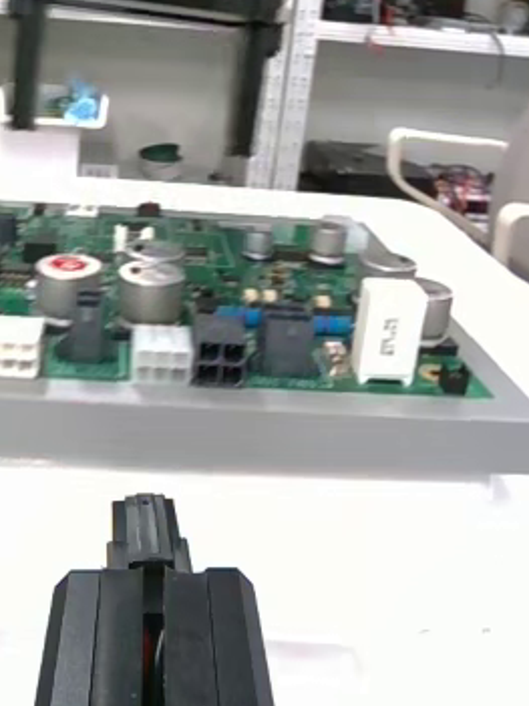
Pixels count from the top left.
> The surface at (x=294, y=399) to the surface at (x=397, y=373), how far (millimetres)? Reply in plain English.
~31 millimeters
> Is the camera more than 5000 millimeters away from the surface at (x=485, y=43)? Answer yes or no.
no
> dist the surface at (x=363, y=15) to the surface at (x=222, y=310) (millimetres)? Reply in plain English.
Best guess: 2559 millimeters.
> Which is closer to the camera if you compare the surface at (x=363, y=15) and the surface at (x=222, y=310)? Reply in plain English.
The surface at (x=222, y=310) is closer.
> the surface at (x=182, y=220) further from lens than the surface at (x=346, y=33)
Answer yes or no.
no
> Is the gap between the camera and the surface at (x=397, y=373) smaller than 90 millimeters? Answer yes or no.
no
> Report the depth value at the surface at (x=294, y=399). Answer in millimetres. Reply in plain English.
It's 205 millimeters away.
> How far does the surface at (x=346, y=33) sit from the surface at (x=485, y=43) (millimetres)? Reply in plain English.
Straight line: 527 millimeters.
